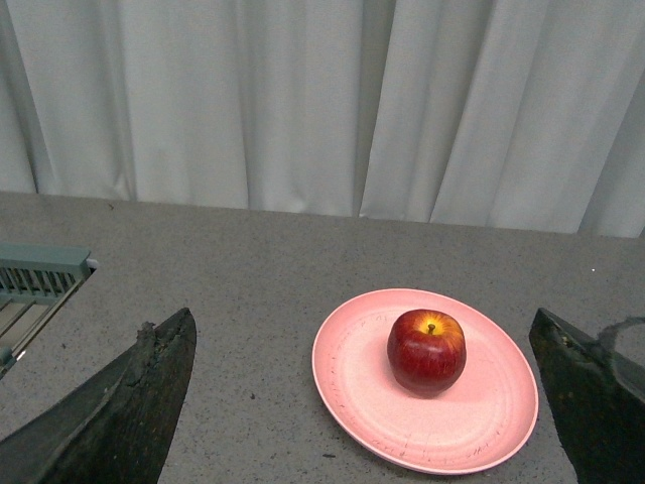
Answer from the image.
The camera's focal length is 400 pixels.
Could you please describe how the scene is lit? The scene is lit with soft, fairly even light.
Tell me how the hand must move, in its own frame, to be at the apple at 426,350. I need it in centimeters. Shift 8.7 centimeters right, 20.1 centimeters down and 19.6 centimeters forward.
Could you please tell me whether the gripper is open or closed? The gripper is open.
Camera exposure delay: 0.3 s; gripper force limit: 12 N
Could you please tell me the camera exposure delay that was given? 0.3 s
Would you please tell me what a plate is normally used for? A plate is normally used for holding or serving food.
